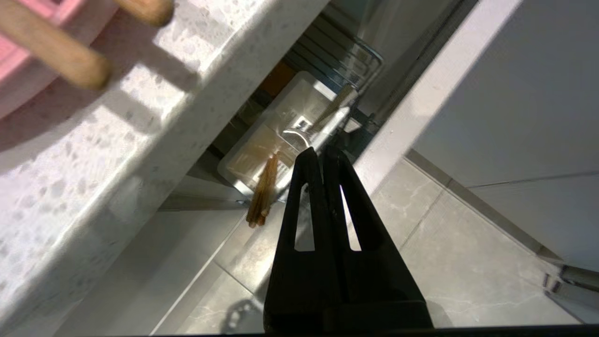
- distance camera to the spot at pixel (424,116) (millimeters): 176
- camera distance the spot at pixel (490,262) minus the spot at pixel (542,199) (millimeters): 250
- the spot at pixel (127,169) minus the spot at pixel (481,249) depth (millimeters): -789
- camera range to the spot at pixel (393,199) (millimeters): 951
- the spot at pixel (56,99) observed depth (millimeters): 121
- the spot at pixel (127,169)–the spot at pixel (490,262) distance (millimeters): 1049
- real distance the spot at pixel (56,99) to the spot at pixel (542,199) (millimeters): 826
